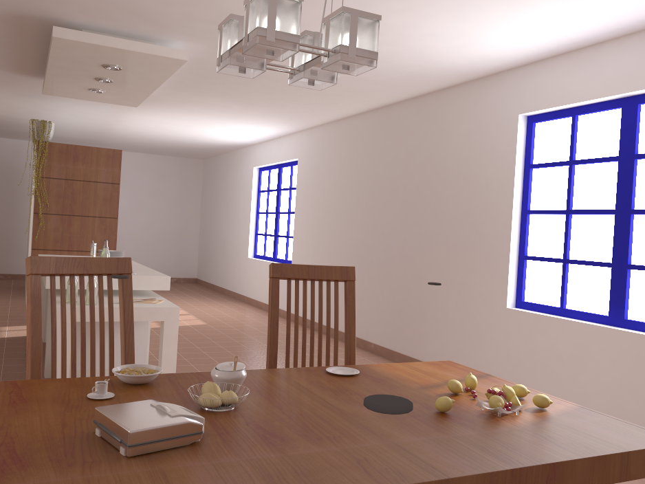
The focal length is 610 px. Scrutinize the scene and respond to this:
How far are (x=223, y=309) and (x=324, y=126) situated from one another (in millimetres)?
3060

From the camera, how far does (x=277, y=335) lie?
7.28ft

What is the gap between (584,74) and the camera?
4.00 meters

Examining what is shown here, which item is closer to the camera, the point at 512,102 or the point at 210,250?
the point at 512,102

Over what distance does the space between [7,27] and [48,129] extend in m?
2.54

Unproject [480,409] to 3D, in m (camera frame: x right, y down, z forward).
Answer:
(0.42, 0.45, 1.64)

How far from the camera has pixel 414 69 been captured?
476cm

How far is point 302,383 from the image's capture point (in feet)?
5.89

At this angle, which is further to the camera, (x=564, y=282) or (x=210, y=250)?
(x=210, y=250)

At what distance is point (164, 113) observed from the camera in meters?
7.33

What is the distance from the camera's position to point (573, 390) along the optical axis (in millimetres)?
3967

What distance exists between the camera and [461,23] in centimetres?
369

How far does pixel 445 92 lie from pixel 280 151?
3.71m

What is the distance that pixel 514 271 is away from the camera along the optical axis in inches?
179

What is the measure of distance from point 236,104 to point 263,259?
3270 mm

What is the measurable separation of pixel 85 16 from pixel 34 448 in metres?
3.51

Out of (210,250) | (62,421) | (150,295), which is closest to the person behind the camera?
(62,421)

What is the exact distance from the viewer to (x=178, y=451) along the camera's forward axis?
3.93 ft

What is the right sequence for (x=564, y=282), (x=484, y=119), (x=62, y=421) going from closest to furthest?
(x=62, y=421) < (x=564, y=282) < (x=484, y=119)

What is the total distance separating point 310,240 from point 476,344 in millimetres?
3224

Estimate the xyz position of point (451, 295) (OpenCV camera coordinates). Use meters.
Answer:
(1.08, 0.44, 5.11)

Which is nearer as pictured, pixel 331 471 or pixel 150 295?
pixel 331 471

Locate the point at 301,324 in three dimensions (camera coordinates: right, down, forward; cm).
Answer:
(-27, 104, 770)
